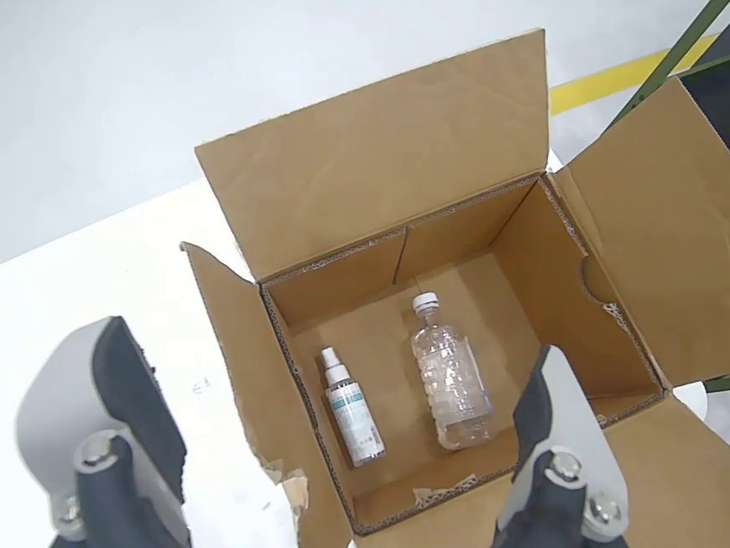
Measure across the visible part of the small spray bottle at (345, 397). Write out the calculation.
Actual size ≈ 13.7 cm
Edge pixels: (325, 348), (370, 459)
Size in the image = √((370 − 325)² + (459 − 348)²) = 120 px
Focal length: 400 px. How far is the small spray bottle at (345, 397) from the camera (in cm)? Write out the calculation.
Distance = focal length × actual size ÷ size in the image = 400 × 13.7 ÷ 120 = 45.7 cm
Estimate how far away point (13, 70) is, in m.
1.363
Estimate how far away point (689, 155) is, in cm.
29.8
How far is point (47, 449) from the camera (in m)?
0.085
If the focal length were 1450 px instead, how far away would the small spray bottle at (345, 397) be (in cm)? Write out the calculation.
Distance = focal length × actual size ÷ size in the image = 1450 × 13.7 ÷ 120 = 165.5 cm
